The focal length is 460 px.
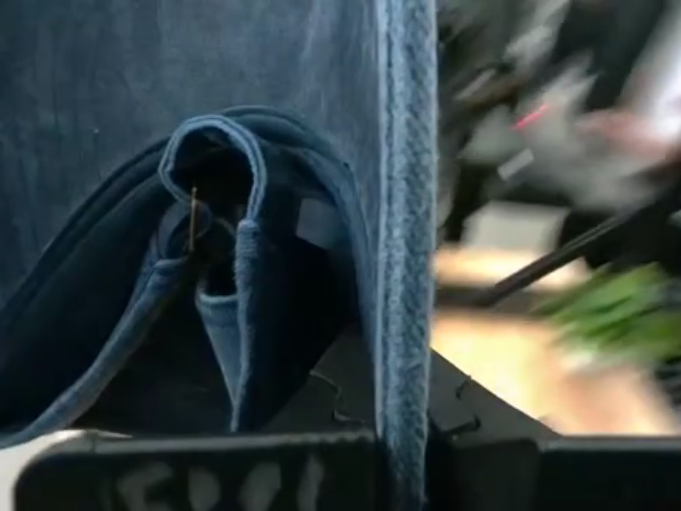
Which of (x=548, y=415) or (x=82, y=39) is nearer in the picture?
(x=82, y=39)

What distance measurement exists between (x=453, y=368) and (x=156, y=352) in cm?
10.7

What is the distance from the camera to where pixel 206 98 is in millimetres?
178

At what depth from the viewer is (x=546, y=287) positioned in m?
0.835

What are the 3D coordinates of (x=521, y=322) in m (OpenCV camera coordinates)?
(0.302, 0.112, 0.764)

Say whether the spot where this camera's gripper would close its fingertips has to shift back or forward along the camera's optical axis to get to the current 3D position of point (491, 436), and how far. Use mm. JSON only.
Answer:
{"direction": "back", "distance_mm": 52}

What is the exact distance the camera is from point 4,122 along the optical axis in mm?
163

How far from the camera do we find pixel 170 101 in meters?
0.177

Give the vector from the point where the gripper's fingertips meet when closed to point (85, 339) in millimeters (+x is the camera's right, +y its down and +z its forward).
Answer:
(-94, 8, 41)

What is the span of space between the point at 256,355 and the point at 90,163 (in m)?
0.112

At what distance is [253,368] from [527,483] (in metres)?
0.080

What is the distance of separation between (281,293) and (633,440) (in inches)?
3.42

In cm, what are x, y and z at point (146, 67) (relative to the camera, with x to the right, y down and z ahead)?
(-7.4, -7.2, 17.6)

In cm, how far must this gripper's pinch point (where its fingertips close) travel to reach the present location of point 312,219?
3.7

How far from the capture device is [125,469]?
1.41 inches

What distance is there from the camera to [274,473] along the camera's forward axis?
0.036 m

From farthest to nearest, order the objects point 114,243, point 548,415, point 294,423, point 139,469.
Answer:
point 548,415, point 114,243, point 294,423, point 139,469

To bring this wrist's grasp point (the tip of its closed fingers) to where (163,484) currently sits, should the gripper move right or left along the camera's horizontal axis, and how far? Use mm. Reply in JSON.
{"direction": "left", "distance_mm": 24}

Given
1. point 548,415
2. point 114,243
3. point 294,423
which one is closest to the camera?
point 294,423

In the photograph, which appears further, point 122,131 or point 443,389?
point 122,131

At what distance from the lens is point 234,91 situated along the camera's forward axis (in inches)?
6.98

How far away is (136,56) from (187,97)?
0.080ft

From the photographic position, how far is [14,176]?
16.4 centimetres

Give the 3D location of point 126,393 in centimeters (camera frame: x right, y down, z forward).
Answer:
(-6.9, 4.5, 14.8)

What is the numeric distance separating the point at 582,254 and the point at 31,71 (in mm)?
831

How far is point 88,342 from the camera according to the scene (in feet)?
0.496

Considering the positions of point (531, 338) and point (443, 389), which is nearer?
point (443, 389)
